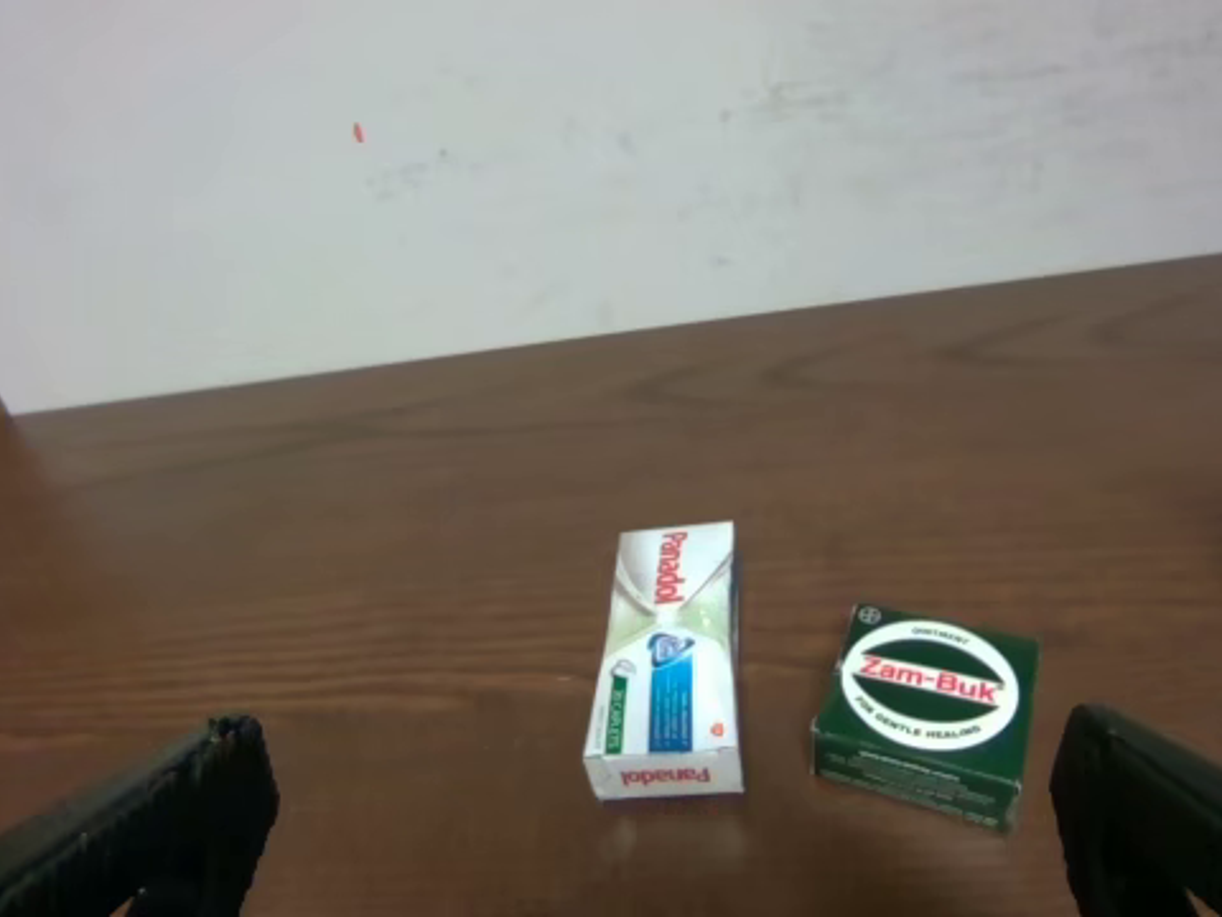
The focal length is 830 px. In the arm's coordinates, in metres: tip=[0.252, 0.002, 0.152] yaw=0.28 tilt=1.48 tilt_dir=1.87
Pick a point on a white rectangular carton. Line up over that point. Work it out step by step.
White rectangular carton: at (663, 737)
Going straight down, the gripper lands: below the image
Gap right in the image ~ -0.011 m
Gap up in the image ~ 0.119 m
Image right, in the arm's axes = (cos(yaw), sin(yaw)) = (cos(0.28), sin(0.28)) = (0.961, 0.276)
Image up, in the arm's axes = (-sin(yaw), cos(yaw)) = (-0.276, 0.961)
Move = gap right * image right + gap up * image up = -0.011 * (0.961, 0.276) + 0.119 * (-0.276, 0.961) = (-0.043, 0.111) m
Target = tip + move = (0.252, 0.002) + (-0.043, 0.111) = (0.209, 0.113) m
Distance to move = sqrt((-0.043)**2 + 0.111**2) = 0.119 m
Lined up before moving (within 0.02 m)? 0.119 >= 0.02, so no
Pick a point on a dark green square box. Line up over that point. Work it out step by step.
Dark green square box: at (922, 724)
Going straight down, the gripper lands: below the image
Gap right in the image ~ 0.071 m
Gap up in the image ~ 0.115 m
Image right, in the arm's axes = (cos(yaw), sin(yaw)) = (cos(0.28), sin(0.28)) = (0.961, 0.276)
Image up, in the arm's axes = (-sin(yaw), cos(yaw)) = (-0.276, 0.961)
Move = gap right * image right + gap up * image up = 0.071 * (0.961, 0.276) + 0.115 * (-0.276, 0.961) = (0.036, 0.130) m
Target = tip + move = (0.252, 0.002) + (0.036, 0.130) = (0.288, 0.132) m
Distance to move = sqrt(0.036**2 + 0.130**2) = 0.135 m
Lined up before moving (within 0.02 m)? 0.135 >= 0.02, so no
